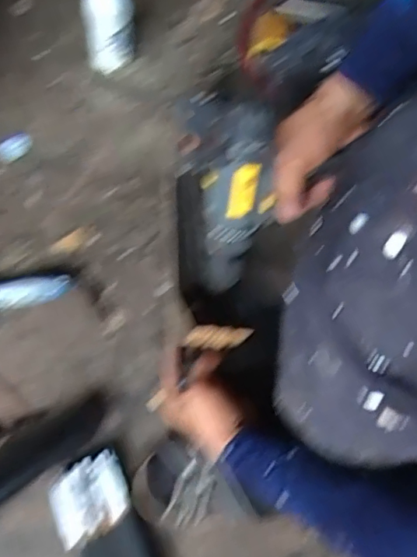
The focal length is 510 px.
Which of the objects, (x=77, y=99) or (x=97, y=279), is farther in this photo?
(x=77, y=99)

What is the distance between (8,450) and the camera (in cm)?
57.8

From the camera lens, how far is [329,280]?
256 mm

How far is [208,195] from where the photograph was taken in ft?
1.62

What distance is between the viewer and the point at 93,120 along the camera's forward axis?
75.1 centimetres

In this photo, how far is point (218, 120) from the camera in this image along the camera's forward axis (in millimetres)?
679

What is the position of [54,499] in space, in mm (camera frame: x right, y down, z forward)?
(-167, 238, 557)

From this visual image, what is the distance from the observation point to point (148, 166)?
717 mm

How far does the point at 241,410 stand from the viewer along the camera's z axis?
53.7 cm

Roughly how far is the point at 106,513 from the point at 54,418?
121 mm

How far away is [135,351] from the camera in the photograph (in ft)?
2.11

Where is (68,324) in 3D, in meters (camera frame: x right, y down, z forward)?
(-0.179, 0.058, 0.639)

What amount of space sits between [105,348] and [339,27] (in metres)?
0.47

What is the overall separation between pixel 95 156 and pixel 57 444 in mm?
397

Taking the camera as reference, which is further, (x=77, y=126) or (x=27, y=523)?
(x=77, y=126)

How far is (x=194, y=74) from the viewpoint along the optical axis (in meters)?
0.81

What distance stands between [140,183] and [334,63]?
304 millimetres

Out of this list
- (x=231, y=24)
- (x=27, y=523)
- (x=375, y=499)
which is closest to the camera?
(x=375, y=499)

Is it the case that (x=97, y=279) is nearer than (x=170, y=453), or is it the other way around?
(x=170, y=453)

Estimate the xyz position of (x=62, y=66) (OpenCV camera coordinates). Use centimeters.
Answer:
(-23.4, -34.0, 77.6)

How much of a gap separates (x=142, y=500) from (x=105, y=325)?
0.21 m

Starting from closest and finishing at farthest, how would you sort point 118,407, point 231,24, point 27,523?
1. point 27,523
2. point 118,407
3. point 231,24

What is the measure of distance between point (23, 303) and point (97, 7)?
412 mm
